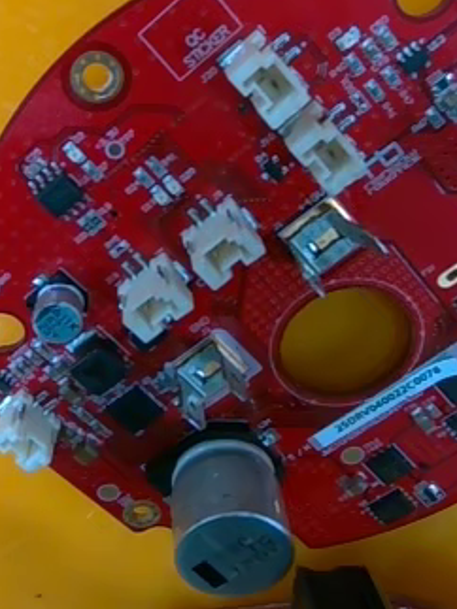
Looking at this photo, what's the depth of pixel (x=51, y=100), in cm? A rough figure will do. 8 cm.
How much is the distance from the round red circuit board @ (x=259, y=263) to pixel (x=51, y=100), in cm? A rough figure will do. 3 cm.
If I'm looking through this camera, how far away is the round red circuit board @ (x=259, y=263), in cm? A rough figure will do. 10 cm.
How far back from the lens is pixel (x=180, y=27), in cm? A rough figure will do. 8 cm.
Depth of pixel (x=12, y=78) from the viewer, in cm? A rough figure will do. 10 cm.
I'm wondering how far pixel (x=214, y=29) is from pixel (x=44, y=132). I need it in cm. A rough figure will do. 2 cm.
Need depth of pixel (x=214, y=29) from the camera. I need it in cm. A rough figure will do. 8 cm.
